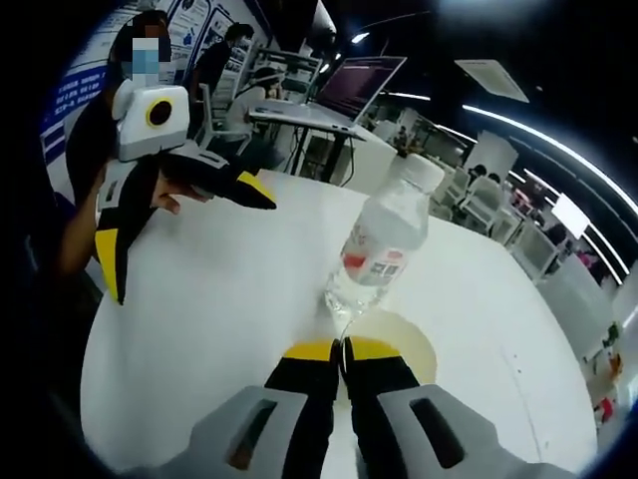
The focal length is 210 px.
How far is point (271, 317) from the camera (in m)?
0.194
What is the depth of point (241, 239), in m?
0.258
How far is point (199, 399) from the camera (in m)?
0.104
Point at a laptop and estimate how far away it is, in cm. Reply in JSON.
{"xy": [353, 87], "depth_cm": 46.4}
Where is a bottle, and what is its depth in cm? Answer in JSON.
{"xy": [389, 232], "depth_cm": 15.7}
